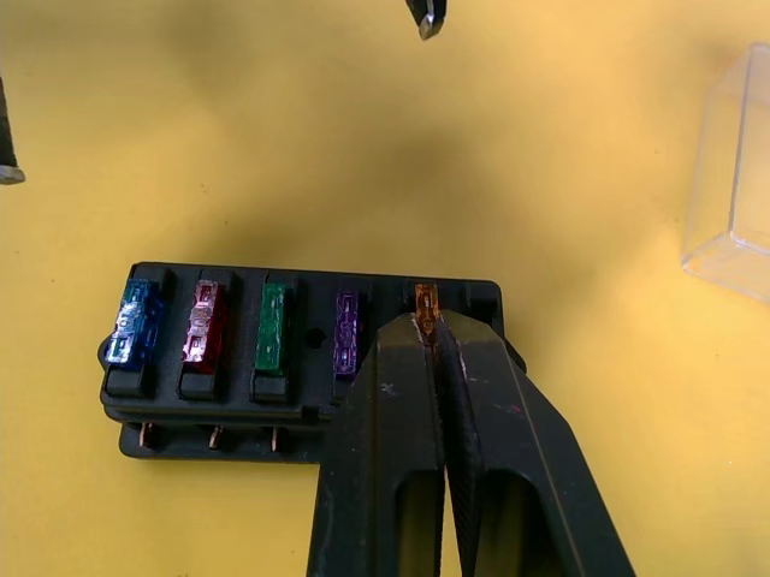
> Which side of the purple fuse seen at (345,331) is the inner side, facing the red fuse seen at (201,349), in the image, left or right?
Left
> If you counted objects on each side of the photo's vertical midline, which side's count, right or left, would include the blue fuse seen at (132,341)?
Left
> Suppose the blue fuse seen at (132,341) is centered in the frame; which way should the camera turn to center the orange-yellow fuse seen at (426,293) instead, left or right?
Right
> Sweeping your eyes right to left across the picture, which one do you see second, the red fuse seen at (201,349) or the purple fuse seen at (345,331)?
The red fuse
